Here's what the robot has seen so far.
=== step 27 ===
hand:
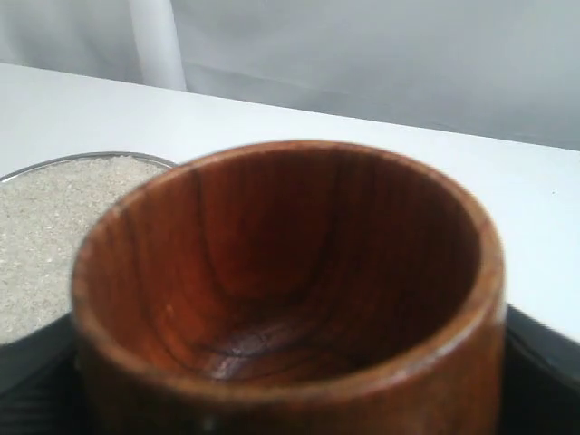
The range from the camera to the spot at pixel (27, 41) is 0.81 m.
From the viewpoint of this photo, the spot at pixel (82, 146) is 0.55 m away.
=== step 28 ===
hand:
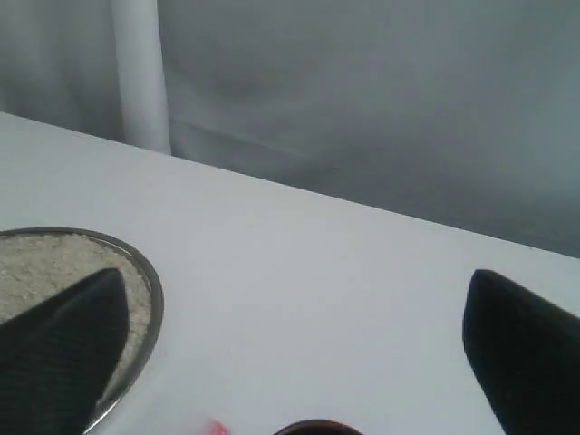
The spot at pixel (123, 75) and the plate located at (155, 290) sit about 0.40 m from each other.
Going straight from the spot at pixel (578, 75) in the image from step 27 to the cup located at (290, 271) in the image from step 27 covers 0.55 m.
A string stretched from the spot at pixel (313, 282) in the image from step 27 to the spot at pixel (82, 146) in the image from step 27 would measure 0.51 m.
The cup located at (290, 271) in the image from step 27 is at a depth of 0.12 m.
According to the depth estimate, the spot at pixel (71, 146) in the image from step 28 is 0.62 m from the camera.
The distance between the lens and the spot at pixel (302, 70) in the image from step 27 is 0.71 m.
